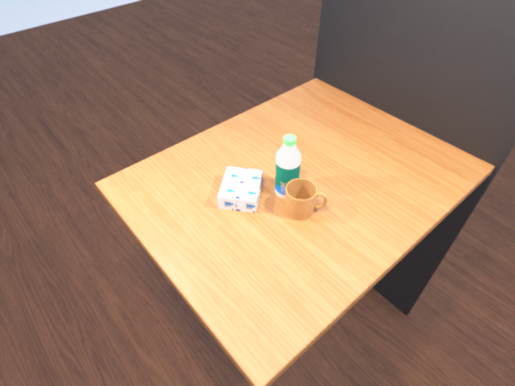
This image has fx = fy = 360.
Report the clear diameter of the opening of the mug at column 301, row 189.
7.2 cm.
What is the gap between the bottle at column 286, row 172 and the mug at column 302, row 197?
0.6 cm.
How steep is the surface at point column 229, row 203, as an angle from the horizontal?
89°.
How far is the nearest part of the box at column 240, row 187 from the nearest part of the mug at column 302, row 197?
7.0 cm.
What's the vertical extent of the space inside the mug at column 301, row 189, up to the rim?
7.0 cm.
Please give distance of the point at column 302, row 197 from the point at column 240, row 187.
16.6 cm.
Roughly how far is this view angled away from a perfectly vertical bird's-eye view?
45°.
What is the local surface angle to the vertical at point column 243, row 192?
90°.
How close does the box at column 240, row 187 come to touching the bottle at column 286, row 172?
3.7 cm.
